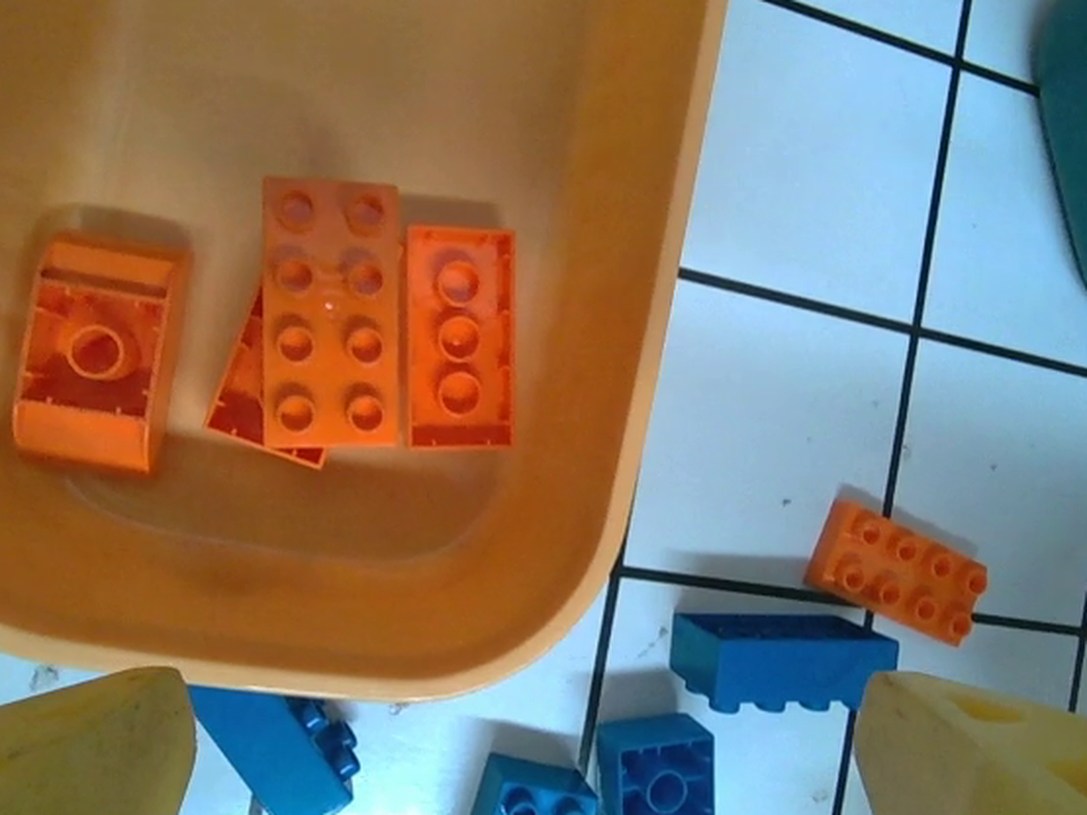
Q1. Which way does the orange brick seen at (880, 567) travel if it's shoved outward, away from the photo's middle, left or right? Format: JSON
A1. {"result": "right"}

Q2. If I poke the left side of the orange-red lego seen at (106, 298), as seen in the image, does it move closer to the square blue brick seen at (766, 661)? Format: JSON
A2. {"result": "yes"}

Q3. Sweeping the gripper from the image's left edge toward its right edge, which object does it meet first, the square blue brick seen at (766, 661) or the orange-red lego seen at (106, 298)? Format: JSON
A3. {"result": "the orange-red lego"}

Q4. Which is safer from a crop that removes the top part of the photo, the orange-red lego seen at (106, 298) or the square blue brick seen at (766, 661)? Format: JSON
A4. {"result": "the square blue brick"}

